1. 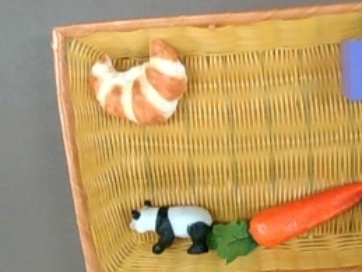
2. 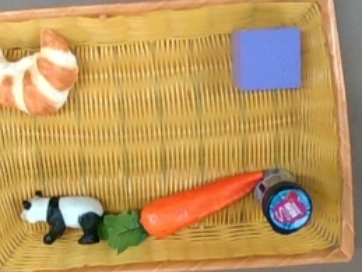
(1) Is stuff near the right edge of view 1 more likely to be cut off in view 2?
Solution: no
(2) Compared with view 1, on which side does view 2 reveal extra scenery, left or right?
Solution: right
